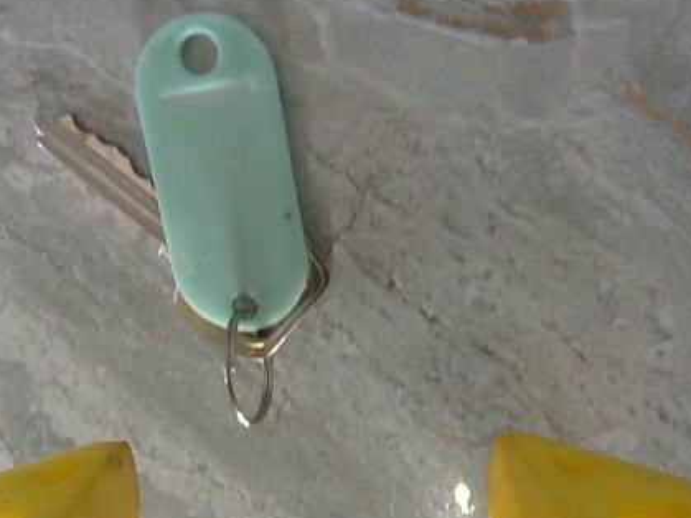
The key at pixel (221, 169) sits 10.0 cm from the camera.
The surface at (185, 306) is at a depth of 10.8 cm.
The tag at pixel (218, 113) has a depth from the camera of 9.7 cm.
From the viewpoint of this photo, the table at pixel (568, 243) is 9.8 cm away.
The surface at (338, 268) appears at a camera distance of 10.3 cm.
From the viewpoint of this photo, the surface at (650, 65) is 8.9 cm away.
